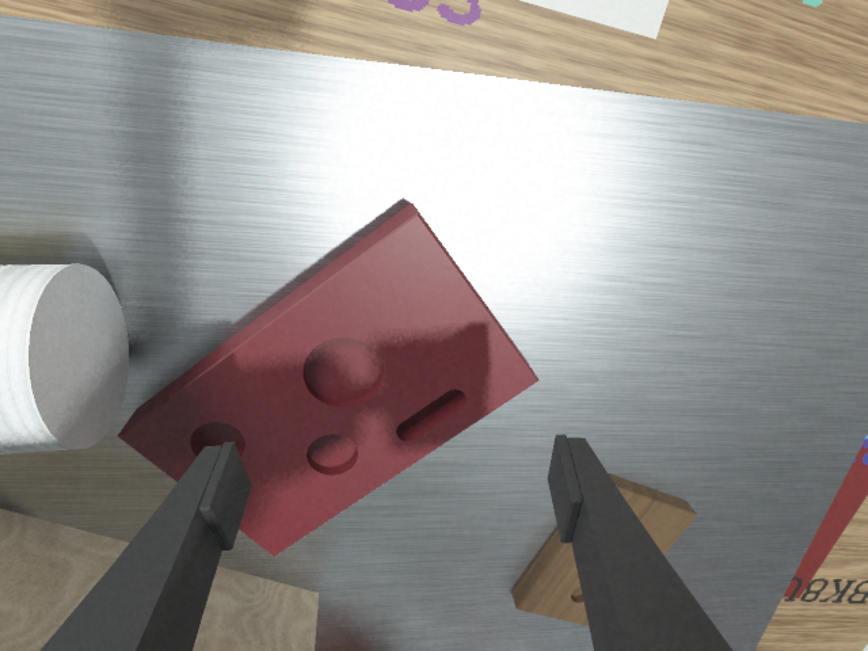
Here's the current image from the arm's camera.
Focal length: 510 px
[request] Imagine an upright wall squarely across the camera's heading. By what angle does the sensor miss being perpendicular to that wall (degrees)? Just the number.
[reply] 25
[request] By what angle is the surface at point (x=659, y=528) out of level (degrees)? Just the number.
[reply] 0
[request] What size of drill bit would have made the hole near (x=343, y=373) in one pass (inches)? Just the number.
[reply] 1
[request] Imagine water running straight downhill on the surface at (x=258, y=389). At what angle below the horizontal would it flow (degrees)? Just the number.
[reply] 0
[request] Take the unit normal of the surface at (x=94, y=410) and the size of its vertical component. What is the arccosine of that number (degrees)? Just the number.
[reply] 90
